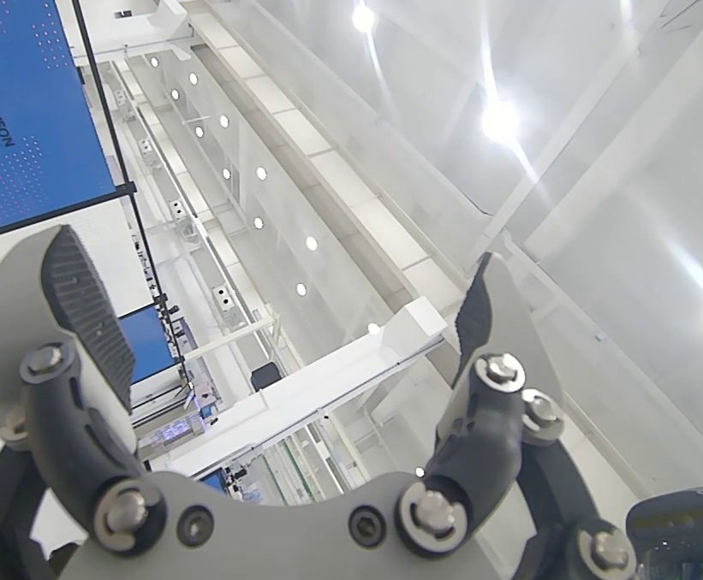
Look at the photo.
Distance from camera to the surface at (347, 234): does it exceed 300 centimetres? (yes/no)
yes
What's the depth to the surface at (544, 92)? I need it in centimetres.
488.7 centimetres
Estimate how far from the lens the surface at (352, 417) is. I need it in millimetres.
8362 millimetres
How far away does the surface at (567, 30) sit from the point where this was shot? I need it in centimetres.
430.9 centimetres
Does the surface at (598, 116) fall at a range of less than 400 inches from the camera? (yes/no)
yes
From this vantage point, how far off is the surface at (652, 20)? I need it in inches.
145.3 inches
